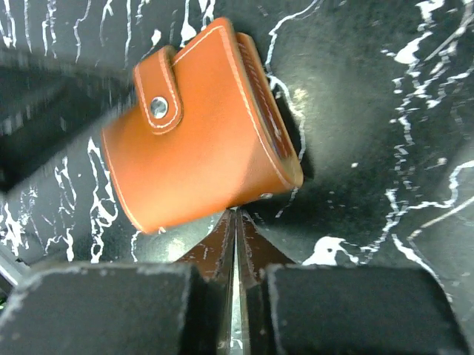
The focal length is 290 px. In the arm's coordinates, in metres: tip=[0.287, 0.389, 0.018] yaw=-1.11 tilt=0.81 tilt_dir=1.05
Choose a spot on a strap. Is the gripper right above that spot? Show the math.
Strap: at (160, 103)
Spot straight below the gripper: (236, 218)
Offset right in the picture ≈ -0.029 m
Offset up in the picture ≈ 0.058 m
Picture right, in the arm's axes = (cos(yaw), sin(yaw)) = (cos(-1.11), sin(-1.11)) = (0.445, -0.896)
Picture up, in the arm's axes = (-sin(yaw), cos(yaw)) = (0.896, 0.445)
Move = offset right * picture right + offset up * picture up = -0.029 * (0.445, -0.896) + 0.058 * (0.896, 0.445) = (0.039, 0.052) m
New position = tip + move = (0.287, 0.389) + (0.039, 0.052) = (0.326, 0.441) m
Length of the move = sqrt(0.039^2 + 0.052^2) = 0.065 m
Lined up (within 0.02 m)? 0.065 >= 0.02, so no
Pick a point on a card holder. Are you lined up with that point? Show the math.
Card holder: at (201, 147)
Spot straight below the gripper: (236, 218)
Offset right in the picture ≈ -0.008 m
Offset up in the picture ≈ 0.038 m
Picture right, in the arm's axes = (cos(yaw), sin(yaw)) = (cos(-1.11), sin(-1.11)) = (0.445, -0.896)
Picture up, in the arm's axes = (-sin(yaw), cos(yaw)) = (0.896, 0.445)
Move = offset right * picture right + offset up * picture up = -0.008 * (0.445, -0.896) + 0.038 * (0.896, 0.445) = (0.030, 0.024) m
New position = tip + move = (0.287, 0.389) + (0.030, 0.024) = (0.317, 0.413) m
Length of the move = sqrt(0.030^2 + 0.024^2) = 0.038 m
Lined up (within 0.02 m)? 0.038 >= 0.02, so no
